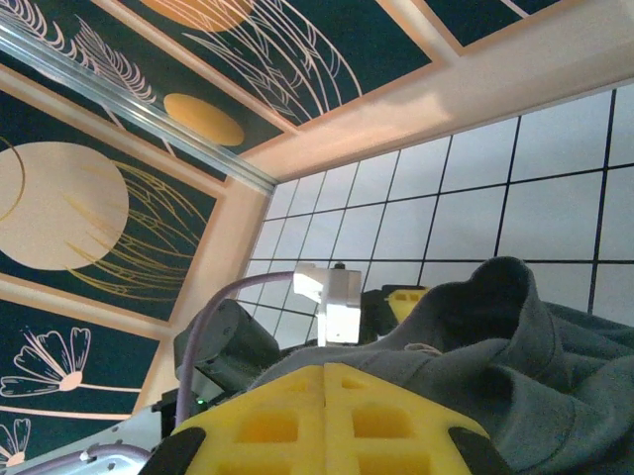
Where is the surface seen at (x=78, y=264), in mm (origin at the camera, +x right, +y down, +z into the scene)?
(-472, 46, 771)

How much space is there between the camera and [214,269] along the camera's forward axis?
0.93m

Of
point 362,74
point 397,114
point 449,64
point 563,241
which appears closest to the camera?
point 563,241

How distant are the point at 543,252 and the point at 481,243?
0.07 m

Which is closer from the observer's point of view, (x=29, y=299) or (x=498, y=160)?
(x=498, y=160)

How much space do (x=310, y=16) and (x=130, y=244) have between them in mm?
595

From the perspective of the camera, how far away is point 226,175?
961mm

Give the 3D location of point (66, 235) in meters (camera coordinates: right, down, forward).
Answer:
(-0.490, -0.013, 0.761)

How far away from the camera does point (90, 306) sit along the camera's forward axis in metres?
0.78

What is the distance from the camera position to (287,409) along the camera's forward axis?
0.07 m

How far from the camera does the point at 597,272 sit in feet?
1.18

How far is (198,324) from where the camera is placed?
1.016ft

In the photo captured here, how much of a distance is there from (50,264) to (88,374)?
23.0 centimetres

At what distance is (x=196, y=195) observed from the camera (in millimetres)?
915

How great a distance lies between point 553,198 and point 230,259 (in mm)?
716

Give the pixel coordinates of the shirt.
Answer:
(535, 376)

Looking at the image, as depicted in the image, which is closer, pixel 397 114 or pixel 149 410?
pixel 149 410

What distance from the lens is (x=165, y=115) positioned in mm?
843
